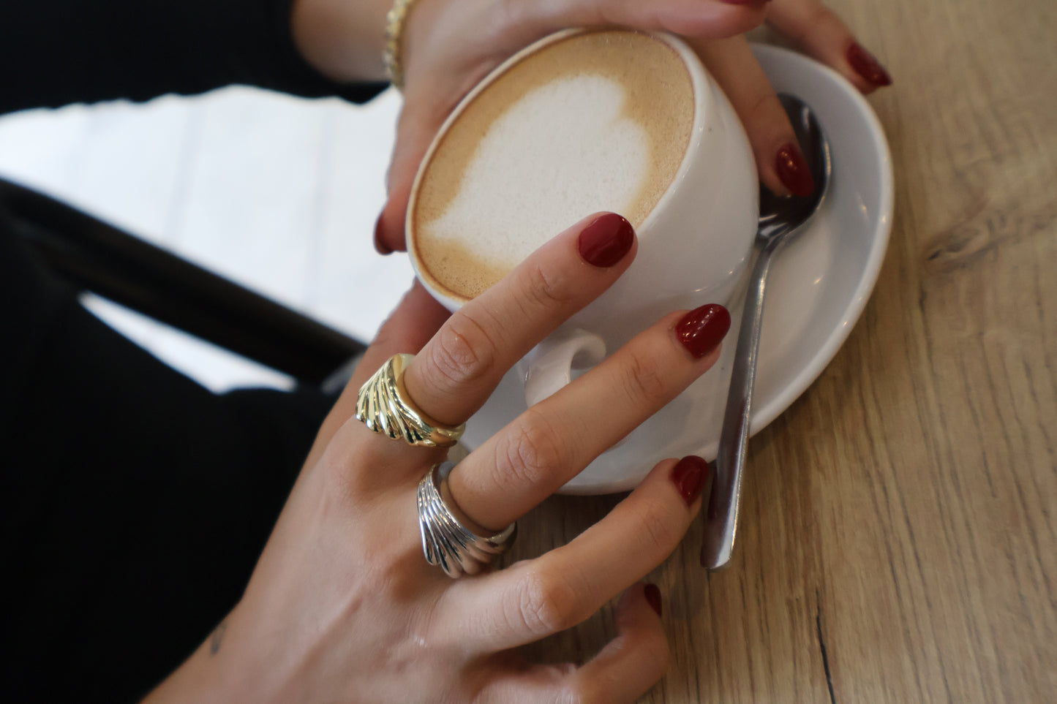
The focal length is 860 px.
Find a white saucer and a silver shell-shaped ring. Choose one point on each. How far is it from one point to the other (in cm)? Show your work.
White saucer: at (793, 293), depth ≈ 25.3 cm
Silver shell-shaped ring: at (455, 531), depth ≈ 22.1 cm
Gap across the image ≈ 11.5 cm
Depth gap = 25.3 − 22.1 = 3.2 cm
Total distance = √(gap across the image² + depth gap²) = √(11.5² + 3.2²) = 11.9 cm
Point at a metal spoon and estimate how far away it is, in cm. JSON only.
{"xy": [748, 333], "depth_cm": 23.4}
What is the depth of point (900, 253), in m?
0.239
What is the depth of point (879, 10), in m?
0.277
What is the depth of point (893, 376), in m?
0.222
